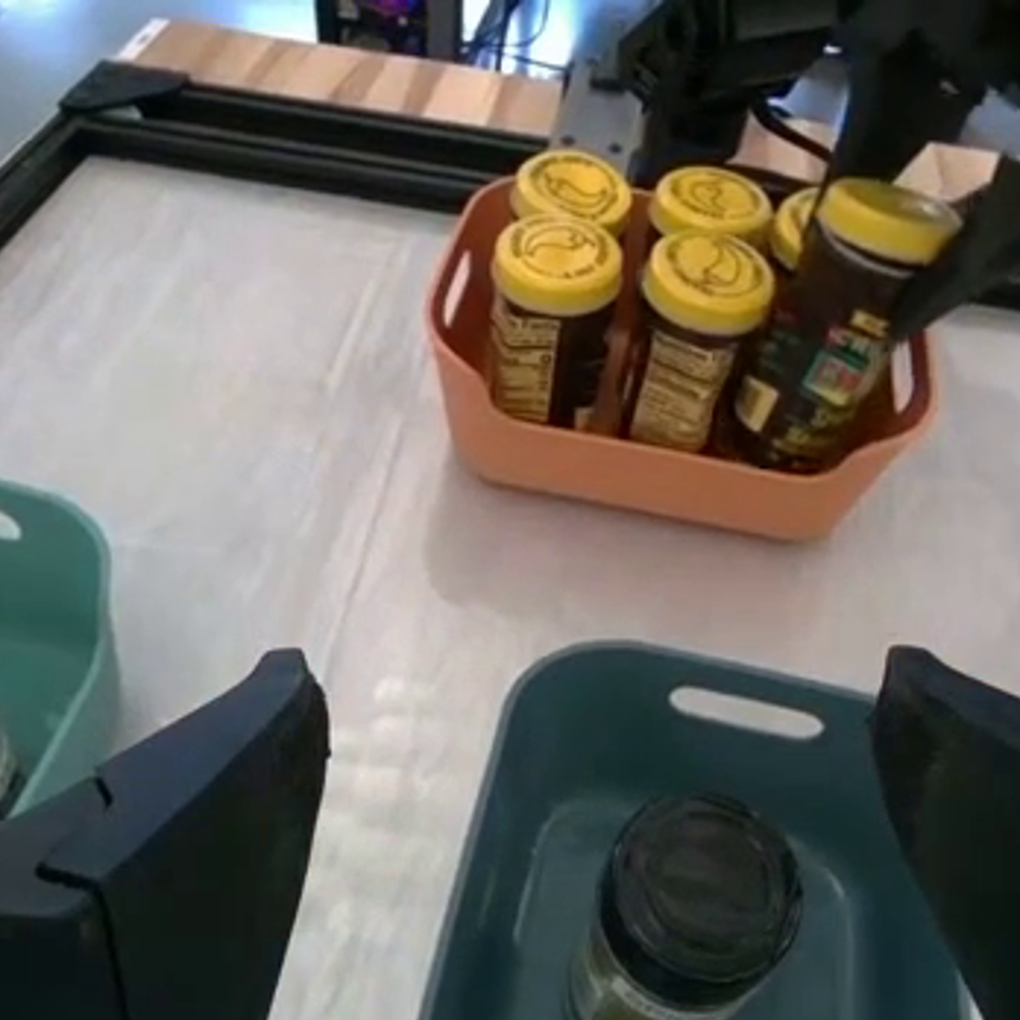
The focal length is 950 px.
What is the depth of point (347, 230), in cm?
54.7
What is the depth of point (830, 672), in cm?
38.2
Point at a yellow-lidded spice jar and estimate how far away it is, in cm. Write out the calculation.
Location: (707, 282)
Edge pixels: (690, 451), (713, 235)
Apparent size = sqrt((713 - 690)^2 + (451 - 235)^2) = 217 px
Physical size ≈ 8.6 cm
Depth = focal length * physical size / apparent size = 950 * 8.6 / 217 = 37.6 cm
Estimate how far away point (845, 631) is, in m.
0.40
